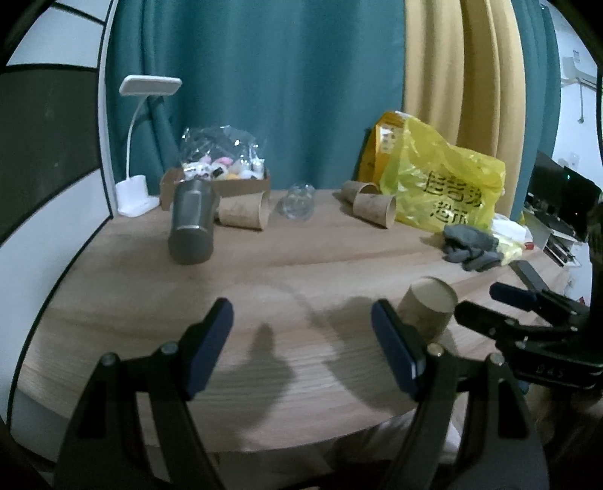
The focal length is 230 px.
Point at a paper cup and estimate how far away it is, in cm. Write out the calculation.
Location: (375, 208)
Opposite edges: (373, 222), (375, 194)
Span in pixels = sqrt((375 - 373)^2 + (222 - 194)^2) = 28 px
Real span: about 5.9 cm
Depth = focal length * real span / span in pixels = 230 * 5.9 / 28 = 48.5 cm
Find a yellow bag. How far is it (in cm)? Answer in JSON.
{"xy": [440, 184], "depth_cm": 47.0}
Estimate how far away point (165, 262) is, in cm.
31.8
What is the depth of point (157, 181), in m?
0.504
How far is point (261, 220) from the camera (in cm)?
44.0
